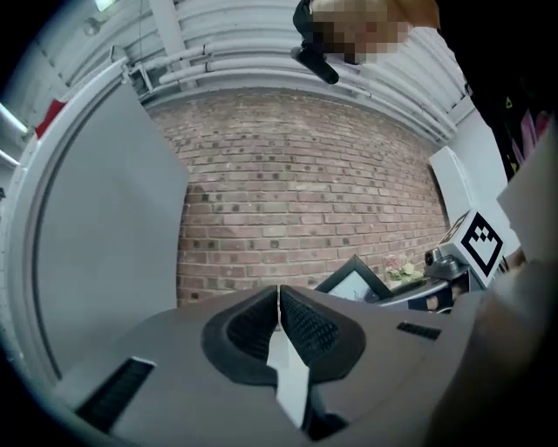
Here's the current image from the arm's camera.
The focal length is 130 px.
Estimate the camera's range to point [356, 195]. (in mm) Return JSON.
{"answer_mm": 738}
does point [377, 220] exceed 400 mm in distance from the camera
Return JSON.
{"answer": true}
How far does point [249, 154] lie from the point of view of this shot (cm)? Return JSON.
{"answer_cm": 74}
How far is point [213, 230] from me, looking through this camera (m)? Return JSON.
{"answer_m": 0.61}
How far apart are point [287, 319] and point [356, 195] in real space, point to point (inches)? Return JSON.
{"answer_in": 33}
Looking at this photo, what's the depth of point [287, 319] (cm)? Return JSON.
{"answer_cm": 9}
